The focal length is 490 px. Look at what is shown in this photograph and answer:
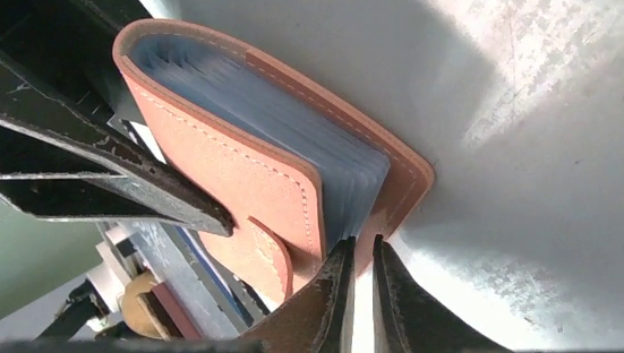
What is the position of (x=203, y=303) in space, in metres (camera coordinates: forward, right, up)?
(0.549, -0.118, -0.141)

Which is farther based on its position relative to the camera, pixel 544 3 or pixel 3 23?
pixel 3 23

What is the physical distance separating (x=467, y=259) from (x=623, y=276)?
0.143 ft

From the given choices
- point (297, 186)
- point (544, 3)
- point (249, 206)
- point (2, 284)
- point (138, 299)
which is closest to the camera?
point (544, 3)

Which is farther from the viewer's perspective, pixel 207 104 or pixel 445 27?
pixel 207 104

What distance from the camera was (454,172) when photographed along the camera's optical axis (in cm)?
11.5

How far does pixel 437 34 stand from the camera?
0.10m

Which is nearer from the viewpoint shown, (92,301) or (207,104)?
(207,104)

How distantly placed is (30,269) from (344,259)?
1864 millimetres

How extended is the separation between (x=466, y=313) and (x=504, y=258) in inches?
1.34

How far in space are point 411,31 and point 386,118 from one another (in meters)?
0.03

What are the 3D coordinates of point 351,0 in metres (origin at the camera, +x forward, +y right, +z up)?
(0.115, 0.010, 0.041)

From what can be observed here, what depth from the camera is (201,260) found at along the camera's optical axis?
426 millimetres

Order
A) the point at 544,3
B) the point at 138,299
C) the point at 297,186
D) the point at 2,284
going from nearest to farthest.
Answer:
the point at 544,3 → the point at 297,186 → the point at 138,299 → the point at 2,284

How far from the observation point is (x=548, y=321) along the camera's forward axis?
112 millimetres

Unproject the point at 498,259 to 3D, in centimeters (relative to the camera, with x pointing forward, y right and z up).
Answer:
(11.7, 4.7, -2.1)

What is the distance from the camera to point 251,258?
0.552 ft

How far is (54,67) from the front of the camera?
0.593ft

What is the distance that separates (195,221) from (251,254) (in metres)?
0.02

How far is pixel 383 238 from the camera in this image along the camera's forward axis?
0.463 feet

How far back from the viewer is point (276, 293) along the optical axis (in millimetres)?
176

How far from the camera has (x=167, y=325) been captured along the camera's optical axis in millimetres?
751
